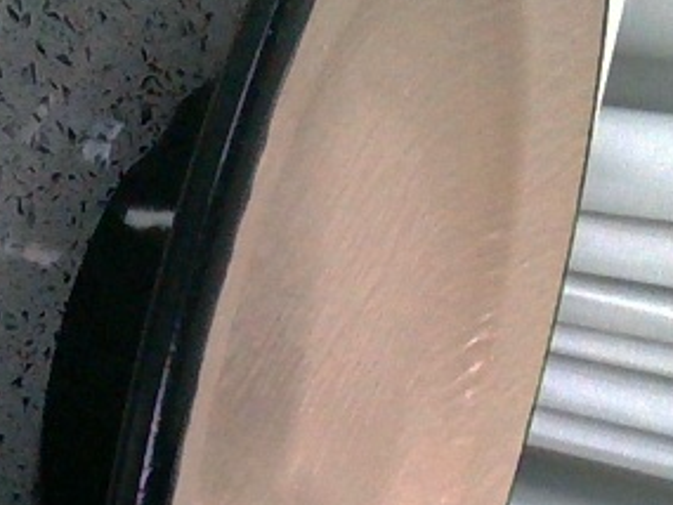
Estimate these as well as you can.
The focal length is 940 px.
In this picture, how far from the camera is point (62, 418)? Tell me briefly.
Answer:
Looking through the camera, point (62, 418) is about 13.2 centimetres away.
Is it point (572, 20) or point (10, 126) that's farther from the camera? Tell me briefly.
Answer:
Of point (572, 20) and point (10, 126), the one farther from the camera is point (572, 20).
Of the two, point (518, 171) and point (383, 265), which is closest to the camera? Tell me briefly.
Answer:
In the comparison between point (518, 171) and point (383, 265), the closer to the camera is point (383, 265).
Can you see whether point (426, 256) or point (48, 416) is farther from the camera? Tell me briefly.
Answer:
Between point (426, 256) and point (48, 416), the object deeper in the scene is point (426, 256).
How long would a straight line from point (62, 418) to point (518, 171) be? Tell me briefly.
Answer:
As the crow flies, point (62, 418) to point (518, 171) is 13.8 centimetres.
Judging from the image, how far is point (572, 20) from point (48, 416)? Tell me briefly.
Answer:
Measured in 3D, the distance from point (572, 20) to point (48, 416) is 13.9 centimetres.
